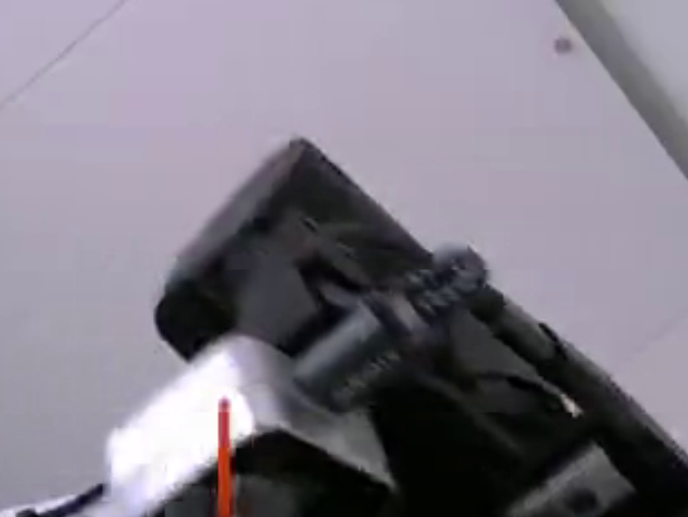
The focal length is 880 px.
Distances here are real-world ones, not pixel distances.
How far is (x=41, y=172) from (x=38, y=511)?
0.542 m

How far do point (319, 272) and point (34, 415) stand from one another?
0.755 m

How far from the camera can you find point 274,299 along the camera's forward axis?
0.548 feet

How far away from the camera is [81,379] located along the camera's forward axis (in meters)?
0.851

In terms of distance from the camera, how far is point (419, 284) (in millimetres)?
160

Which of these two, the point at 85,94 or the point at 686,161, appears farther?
the point at 686,161

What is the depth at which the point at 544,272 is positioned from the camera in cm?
92.2

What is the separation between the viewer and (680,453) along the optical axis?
0.183 m

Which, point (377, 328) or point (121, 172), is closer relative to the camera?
point (377, 328)

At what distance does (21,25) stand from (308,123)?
28.7 cm

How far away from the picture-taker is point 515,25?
867mm

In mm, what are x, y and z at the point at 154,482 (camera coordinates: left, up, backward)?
(33, -39, -151)

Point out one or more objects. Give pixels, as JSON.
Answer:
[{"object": "thin red strap", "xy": [223, 471]}]

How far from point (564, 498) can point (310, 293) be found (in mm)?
65

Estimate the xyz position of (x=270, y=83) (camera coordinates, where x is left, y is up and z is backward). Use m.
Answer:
(0.071, 0.167, -0.829)

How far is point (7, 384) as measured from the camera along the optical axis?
2.747 ft

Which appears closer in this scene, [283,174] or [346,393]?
[346,393]

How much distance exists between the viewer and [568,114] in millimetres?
896
